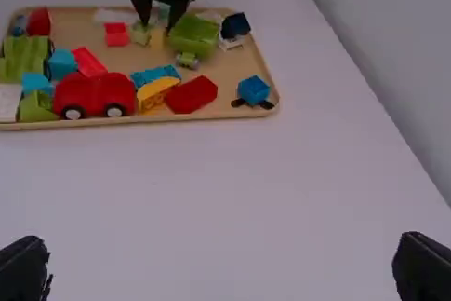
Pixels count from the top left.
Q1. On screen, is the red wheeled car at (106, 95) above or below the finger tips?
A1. Above.

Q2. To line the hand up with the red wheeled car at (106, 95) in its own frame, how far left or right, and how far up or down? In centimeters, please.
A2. Left: 14.0 cm, down: 9.2 cm.

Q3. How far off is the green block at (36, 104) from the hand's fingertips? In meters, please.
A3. 0.390 m.

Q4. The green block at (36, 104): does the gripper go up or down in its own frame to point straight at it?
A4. Down.

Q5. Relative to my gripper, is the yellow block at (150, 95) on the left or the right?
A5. Left.

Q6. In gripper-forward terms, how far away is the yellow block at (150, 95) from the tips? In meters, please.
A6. 0.347 m.

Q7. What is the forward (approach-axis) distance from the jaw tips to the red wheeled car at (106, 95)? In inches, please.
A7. 13.3 in.

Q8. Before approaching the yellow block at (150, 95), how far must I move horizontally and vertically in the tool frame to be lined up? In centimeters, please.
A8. Left: 8.9 cm, down: 9.5 cm.

